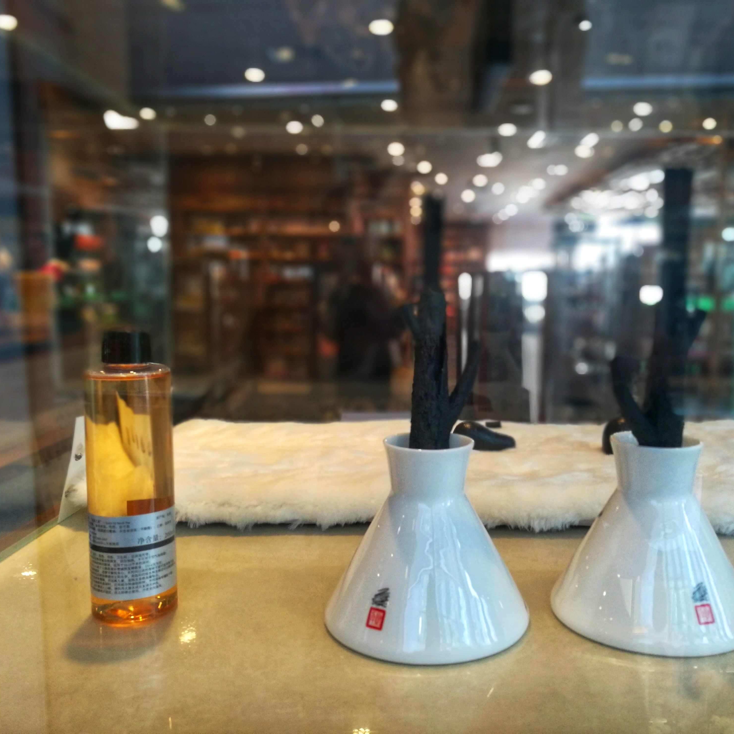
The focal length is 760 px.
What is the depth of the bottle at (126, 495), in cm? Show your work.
Endpoints: (124, 331), (135, 622)
Real size: about 17.8 cm
Apparent size = sqrt((135 - 124)^2 + (622 - 331)^2) = 291 px
Depth = focal length * real size / apparent size = 760 * 17.8 / 291 = 46.5 cm
